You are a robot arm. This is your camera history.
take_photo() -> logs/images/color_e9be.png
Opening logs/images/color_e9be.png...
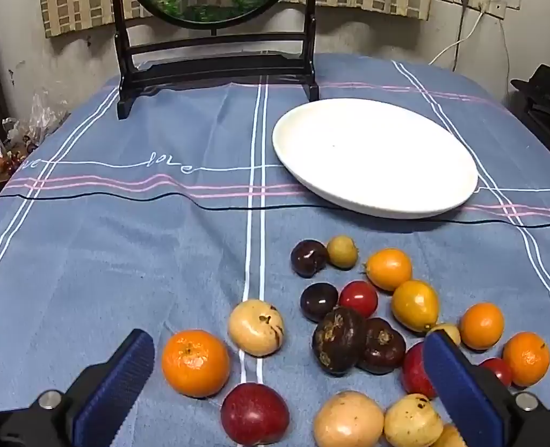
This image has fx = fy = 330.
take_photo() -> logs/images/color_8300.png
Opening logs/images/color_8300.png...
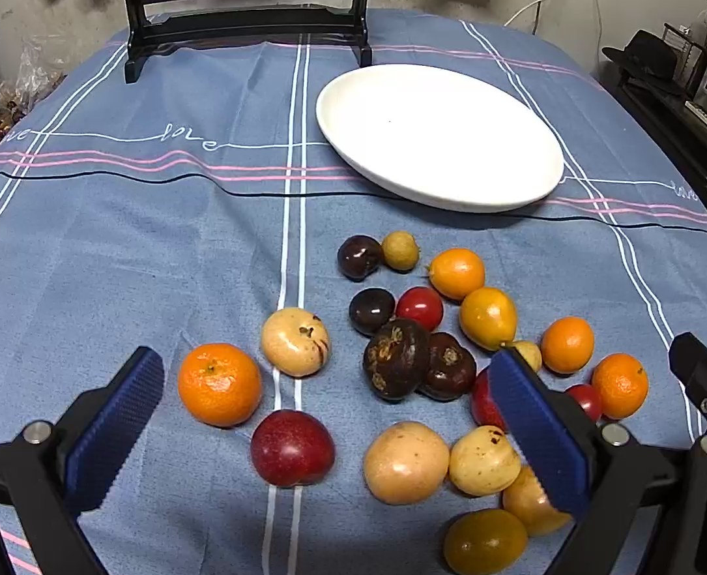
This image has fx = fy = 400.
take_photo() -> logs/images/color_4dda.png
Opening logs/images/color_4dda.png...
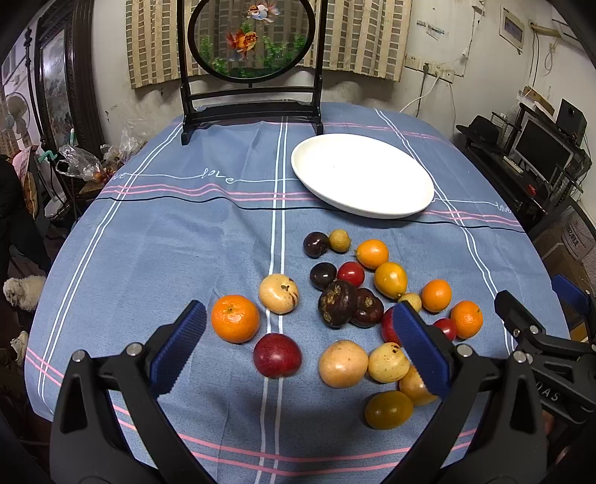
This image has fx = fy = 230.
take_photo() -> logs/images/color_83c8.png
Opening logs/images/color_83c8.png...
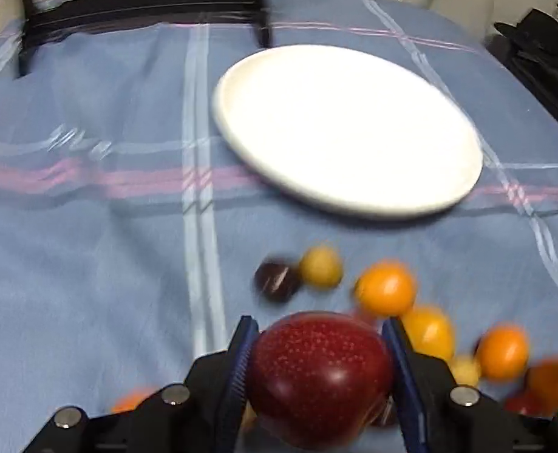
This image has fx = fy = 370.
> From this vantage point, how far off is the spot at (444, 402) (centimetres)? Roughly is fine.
7 centimeters.
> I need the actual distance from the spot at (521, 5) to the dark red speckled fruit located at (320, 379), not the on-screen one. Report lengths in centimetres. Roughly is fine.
162 centimeters.
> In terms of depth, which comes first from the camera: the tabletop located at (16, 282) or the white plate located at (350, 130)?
The tabletop.
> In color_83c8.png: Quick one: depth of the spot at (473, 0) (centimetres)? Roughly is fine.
105 centimeters.
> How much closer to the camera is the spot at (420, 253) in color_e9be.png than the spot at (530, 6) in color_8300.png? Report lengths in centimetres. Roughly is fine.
67 centimeters.
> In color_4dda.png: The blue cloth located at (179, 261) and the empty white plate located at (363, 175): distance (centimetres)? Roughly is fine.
33 centimeters.
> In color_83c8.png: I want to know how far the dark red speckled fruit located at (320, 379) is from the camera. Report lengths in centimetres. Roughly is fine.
8 centimeters.
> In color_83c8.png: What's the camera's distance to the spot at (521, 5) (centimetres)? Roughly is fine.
105 centimeters.
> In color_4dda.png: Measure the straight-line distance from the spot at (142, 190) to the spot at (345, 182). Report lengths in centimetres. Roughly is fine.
36 centimeters.
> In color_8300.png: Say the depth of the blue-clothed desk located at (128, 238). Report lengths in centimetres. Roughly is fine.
28 centimeters.
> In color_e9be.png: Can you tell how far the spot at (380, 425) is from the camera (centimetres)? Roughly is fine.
17 centimeters.
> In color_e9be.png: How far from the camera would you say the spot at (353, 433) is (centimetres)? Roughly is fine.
16 centimeters.
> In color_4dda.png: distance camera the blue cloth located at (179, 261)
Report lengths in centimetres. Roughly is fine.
26 centimeters.
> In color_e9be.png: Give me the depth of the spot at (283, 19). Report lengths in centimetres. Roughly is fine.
104 centimeters.
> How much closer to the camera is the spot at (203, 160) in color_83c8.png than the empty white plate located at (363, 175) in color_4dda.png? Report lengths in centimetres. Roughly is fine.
9 centimeters.
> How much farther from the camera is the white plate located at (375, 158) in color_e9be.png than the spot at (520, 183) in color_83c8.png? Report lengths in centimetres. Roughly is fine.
6 centimeters.
